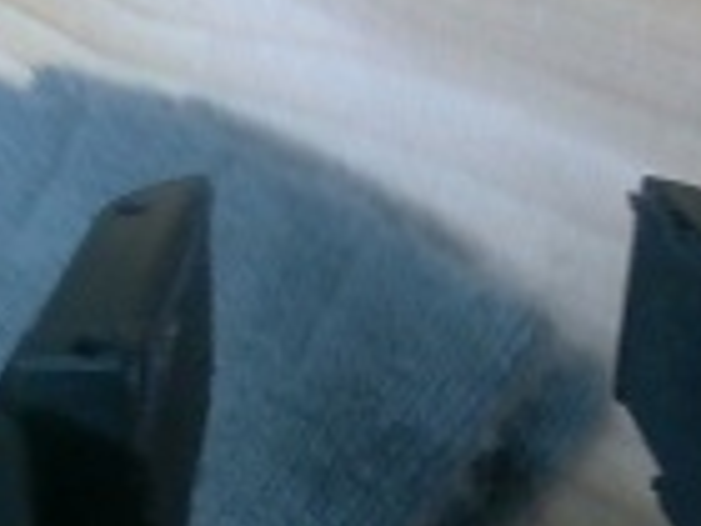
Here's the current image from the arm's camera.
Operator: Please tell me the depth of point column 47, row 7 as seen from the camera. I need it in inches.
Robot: The distance from the camera to point column 47, row 7 is 6.9 in.
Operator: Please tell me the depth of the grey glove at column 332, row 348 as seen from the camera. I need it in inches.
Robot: The distance from the camera to the grey glove at column 332, row 348 is 4.6 in.
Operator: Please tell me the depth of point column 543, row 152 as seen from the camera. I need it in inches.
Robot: The distance from the camera to point column 543, row 152 is 6.0 in.
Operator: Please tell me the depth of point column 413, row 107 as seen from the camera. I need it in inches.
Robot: The distance from the camera to point column 413, row 107 is 6.2 in.
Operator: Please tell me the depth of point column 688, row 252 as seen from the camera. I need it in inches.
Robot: The distance from the camera to point column 688, row 252 is 3.5 in.
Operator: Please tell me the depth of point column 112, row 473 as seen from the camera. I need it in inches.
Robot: The distance from the camera to point column 112, row 473 is 2.9 in.
